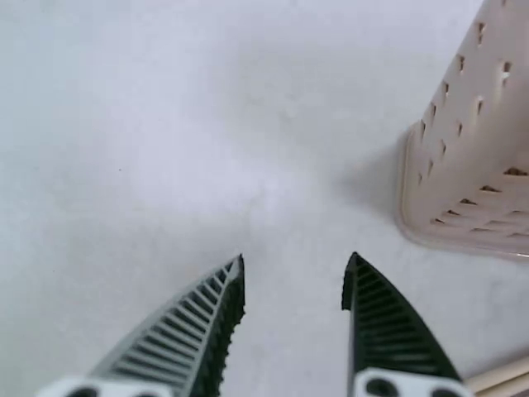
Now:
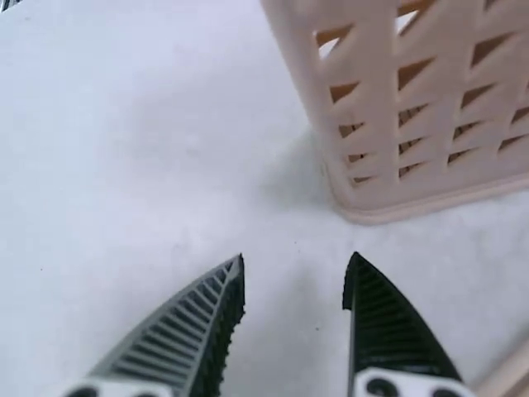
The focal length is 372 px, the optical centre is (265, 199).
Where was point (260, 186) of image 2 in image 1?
[338, 176]
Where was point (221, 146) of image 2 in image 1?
[312, 124]
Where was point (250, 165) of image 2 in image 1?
[334, 153]
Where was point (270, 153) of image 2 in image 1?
[355, 151]
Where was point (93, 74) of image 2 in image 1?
out of view
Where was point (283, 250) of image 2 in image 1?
[342, 238]
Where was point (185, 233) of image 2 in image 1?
[259, 190]
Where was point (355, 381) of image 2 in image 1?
on the gripper
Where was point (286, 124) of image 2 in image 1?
[377, 130]
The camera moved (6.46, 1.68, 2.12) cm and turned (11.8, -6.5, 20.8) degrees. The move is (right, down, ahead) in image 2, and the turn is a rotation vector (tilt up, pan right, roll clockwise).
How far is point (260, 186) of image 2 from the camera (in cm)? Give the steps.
In image 1: (338, 176)
Lens distortion: small
Corrected for the turn = (338, 176) rotated by (-11.8, 6.5, -20.8) degrees = (383, 219)
Disparity in x = 383 - 260 = 123 px
Pixels from centre = 383 - 265 = 118 px
Depth = (focal length × move right - pixels from centre × move ahead) / disparity = (372 × 6.46 - 118 × 2.12) / 123 = (2403.12 - 250.16) / 123 = 2152.96 / 123 = 17.5 cm
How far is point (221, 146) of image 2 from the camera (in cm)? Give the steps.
In image 1: (312, 124)
Lens distortion: small
Corrected for the turn = (312, 124) rotated by (-11.8, 6.5, -20.8) degrees = (337, 180)
Disparity in x = 337 - 221 = 116 px
Pixels from centre = 337 - 265 = 72 px
Depth = (focal length × move right - pixels from centre × move ahead) / disparity = (372 × 6.46 - 72 × 2.12) / 116 = (2403.12 - 152.64) / 116 = 2250.48 / 116 = 19.4 cm
